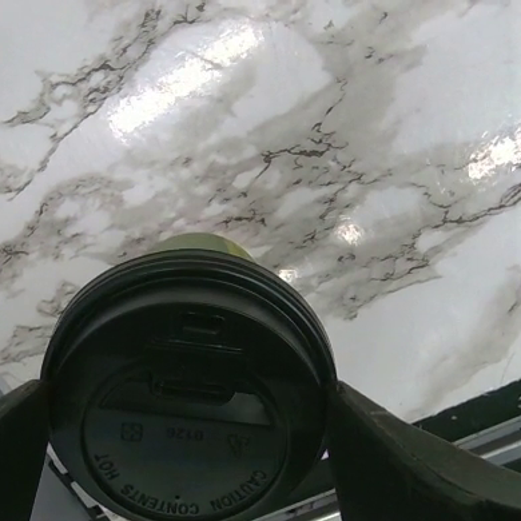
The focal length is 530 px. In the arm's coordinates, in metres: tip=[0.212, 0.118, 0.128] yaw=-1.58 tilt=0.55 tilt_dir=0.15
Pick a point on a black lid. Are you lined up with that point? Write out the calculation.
Black lid: at (189, 364)
Going straight down, the gripper lands at: (186, 392)
Error right in the image ~ 0.001 m
Error up in the image ~ 0.011 m
Image right, in the arm's axes = (cos(yaw), sin(yaw)) = (cos(-1.58), sin(-1.58)) = (-0.009, -1.000)
Image up, in the arm's axes = (-sin(yaw), cos(yaw)) = (1.000, -0.009)
Move = error right * image right + error up * image up = 0.001 * (-0.009, -1.000) + 0.011 * (1.000, -0.009) = (0.011, -0.001) m
Target = tip + move = (0.212, 0.118) + (0.011, -0.001) = (0.223, 0.117) m
Length of the move = sqrt(0.011**2 + (-0.001)**2) = 0.011 m
Lined up (within 0.02 m)? 0.011 < 0.02, so yes
